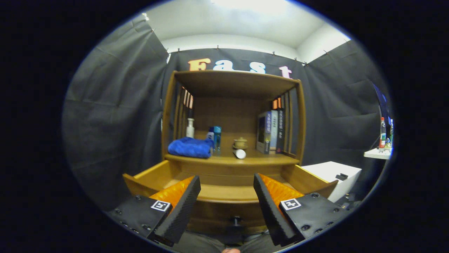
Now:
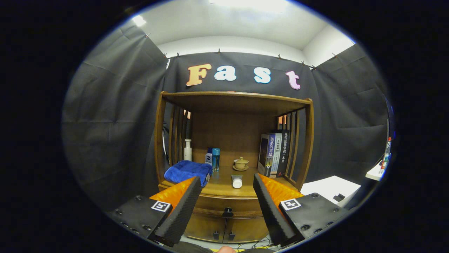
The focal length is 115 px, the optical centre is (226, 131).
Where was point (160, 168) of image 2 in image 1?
[165, 141]
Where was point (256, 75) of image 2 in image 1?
[251, 69]
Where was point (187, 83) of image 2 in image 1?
hidden
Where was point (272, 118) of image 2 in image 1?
[267, 103]
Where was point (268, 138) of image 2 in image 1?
[265, 116]
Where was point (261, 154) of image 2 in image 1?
[259, 133]
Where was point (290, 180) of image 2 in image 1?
[289, 154]
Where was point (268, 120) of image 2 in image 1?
[264, 104]
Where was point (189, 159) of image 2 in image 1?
[192, 136]
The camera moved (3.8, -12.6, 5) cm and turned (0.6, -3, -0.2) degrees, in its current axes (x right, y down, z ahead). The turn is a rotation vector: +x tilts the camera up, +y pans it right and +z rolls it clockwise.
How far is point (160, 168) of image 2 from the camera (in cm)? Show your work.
Match in image 1: (165, 141)
Lens distortion: too large to triangulate
Depth ≈ 37.3 cm
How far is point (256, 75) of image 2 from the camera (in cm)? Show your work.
Match in image 1: (251, 69)
Lens distortion: too large to triangulate
Depth ≈ 108.2 cm
